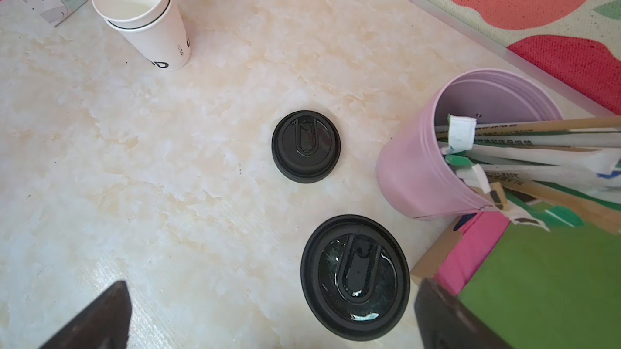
> Measured side to side, is the black lid seen at (x=353, y=269) larger than 14cm? (Y/N)
N
